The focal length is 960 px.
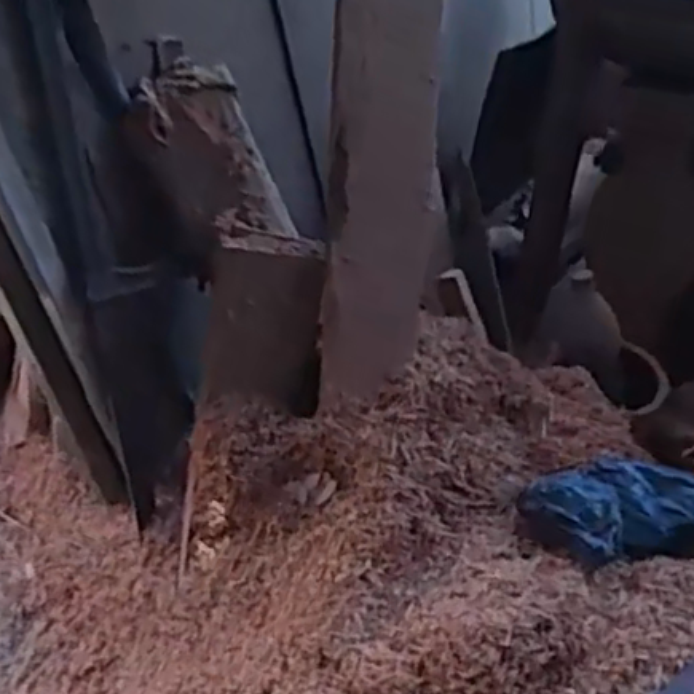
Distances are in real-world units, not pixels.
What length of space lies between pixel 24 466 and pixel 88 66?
69.3 cm

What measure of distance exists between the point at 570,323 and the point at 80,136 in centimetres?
72.2

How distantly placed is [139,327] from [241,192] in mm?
204

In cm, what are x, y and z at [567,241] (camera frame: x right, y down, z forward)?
(38.2, -17.7, 167.3)

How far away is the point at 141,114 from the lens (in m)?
1.107

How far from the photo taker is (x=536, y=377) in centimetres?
130.5

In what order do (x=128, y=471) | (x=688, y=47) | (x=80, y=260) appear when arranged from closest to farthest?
(x=80, y=260), (x=128, y=471), (x=688, y=47)

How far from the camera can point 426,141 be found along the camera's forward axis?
1.259 meters

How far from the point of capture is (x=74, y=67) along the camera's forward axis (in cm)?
103.8

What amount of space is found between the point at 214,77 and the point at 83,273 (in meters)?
0.274

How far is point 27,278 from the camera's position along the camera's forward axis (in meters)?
1.076

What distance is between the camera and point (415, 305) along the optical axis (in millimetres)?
1232

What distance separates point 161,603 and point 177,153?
552 mm

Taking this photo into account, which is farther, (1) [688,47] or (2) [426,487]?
(1) [688,47]

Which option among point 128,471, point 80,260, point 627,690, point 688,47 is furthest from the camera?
point 688,47

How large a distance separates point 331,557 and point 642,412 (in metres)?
0.578

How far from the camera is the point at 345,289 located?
1186 millimetres

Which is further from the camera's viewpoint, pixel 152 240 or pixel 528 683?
pixel 152 240

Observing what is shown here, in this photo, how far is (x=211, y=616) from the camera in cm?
113.7

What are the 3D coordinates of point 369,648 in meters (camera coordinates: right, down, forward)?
(0.023, 0.312, 0.959)

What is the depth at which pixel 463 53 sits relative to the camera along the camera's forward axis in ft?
5.727

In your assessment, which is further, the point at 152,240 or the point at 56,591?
the point at 56,591

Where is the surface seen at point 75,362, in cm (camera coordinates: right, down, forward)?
(-31.5, 2.2, 114.5)
